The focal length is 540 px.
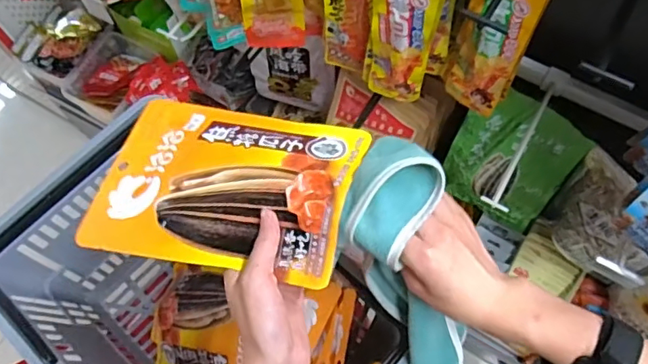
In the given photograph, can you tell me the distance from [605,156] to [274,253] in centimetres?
57.9

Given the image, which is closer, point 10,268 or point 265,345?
point 265,345

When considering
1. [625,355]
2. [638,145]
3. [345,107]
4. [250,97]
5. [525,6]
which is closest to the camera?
[625,355]

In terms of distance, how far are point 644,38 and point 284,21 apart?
506 mm

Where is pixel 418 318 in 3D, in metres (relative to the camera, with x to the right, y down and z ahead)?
(0.081, 0.117, 0.457)

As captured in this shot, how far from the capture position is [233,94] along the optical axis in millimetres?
1265

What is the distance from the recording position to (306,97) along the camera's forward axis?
1.052 metres

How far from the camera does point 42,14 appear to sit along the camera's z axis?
1.375 meters

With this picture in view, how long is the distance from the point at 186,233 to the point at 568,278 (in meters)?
0.840

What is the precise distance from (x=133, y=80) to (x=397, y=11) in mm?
874

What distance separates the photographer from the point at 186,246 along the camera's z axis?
41.2cm

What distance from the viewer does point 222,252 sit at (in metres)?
0.404

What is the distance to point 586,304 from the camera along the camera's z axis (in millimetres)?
979

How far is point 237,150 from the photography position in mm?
448

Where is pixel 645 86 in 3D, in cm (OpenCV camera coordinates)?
(47.0, -14.0, 78.0)

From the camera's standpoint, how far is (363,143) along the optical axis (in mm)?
445

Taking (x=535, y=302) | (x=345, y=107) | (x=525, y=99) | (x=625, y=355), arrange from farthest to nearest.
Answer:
(x=345, y=107) > (x=525, y=99) > (x=535, y=302) > (x=625, y=355)

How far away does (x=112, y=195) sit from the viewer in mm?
452

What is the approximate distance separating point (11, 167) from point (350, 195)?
1.871 meters

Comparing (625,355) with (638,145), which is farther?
(638,145)

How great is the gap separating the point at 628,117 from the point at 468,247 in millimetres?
466

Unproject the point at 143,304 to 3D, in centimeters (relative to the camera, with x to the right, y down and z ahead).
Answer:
(-25.4, 17.3, 76.1)
